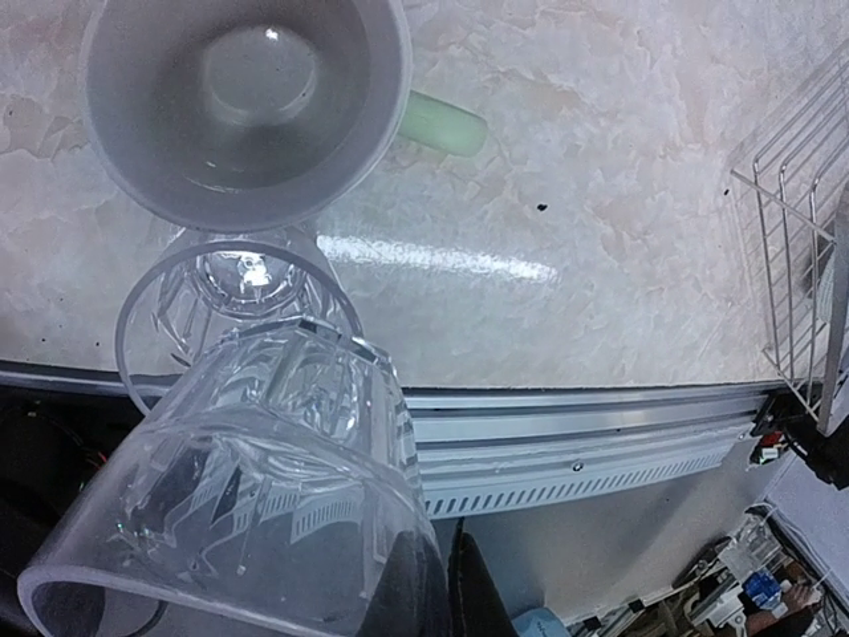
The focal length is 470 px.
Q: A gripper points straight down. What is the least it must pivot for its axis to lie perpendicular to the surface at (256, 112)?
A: 7 degrees
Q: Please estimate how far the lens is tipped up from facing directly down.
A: 34 degrees
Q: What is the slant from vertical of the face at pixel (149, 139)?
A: 4 degrees
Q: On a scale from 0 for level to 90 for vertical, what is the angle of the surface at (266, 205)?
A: 84 degrees
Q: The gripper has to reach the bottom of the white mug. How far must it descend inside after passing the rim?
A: 10.1 cm
